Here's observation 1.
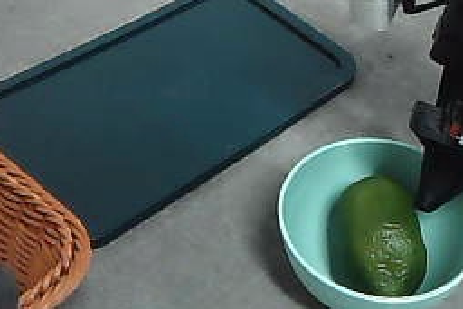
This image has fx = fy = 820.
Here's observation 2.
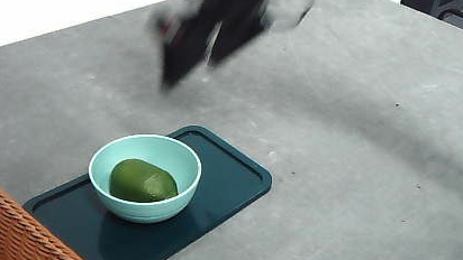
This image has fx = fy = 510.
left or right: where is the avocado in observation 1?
right

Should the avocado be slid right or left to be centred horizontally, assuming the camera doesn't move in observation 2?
right

